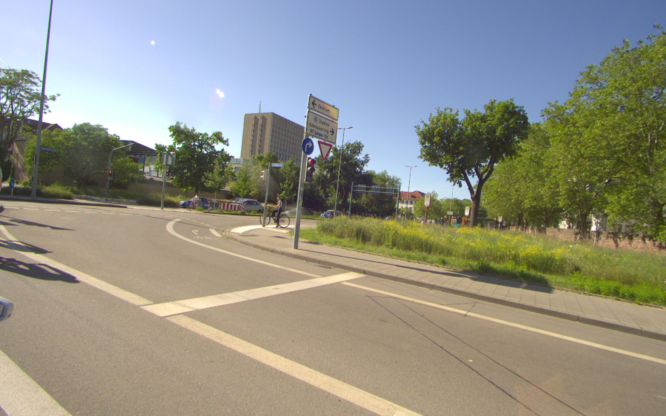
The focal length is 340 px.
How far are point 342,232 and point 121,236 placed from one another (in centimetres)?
856

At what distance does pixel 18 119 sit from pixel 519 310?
71816 mm

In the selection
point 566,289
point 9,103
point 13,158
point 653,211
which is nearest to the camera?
point 566,289

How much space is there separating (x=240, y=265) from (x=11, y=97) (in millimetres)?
66743

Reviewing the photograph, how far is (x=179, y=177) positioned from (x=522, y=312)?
167ft

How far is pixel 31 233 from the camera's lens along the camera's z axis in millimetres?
9169

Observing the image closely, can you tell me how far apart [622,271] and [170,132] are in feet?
178

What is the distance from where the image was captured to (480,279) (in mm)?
9990

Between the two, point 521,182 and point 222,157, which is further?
point 222,157

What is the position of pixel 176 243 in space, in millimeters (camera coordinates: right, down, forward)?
(-5121, 803, 11074)

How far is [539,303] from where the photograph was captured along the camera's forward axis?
786 centimetres

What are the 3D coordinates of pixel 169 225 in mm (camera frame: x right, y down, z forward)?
(-7642, 345, 15806)

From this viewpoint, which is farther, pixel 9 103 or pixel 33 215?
pixel 9 103

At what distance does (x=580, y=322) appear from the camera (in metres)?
7.08

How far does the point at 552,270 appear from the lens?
450 inches

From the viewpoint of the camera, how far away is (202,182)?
50199 millimetres

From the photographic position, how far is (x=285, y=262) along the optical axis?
996 centimetres

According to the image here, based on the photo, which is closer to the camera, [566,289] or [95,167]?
[566,289]

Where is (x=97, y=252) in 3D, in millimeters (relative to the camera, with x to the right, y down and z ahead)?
(-5485, 777, 7933)

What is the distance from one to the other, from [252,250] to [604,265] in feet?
37.1

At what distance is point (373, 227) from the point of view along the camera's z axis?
15651mm

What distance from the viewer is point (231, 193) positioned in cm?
7349

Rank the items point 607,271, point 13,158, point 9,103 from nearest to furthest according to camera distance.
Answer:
point 607,271 < point 13,158 < point 9,103
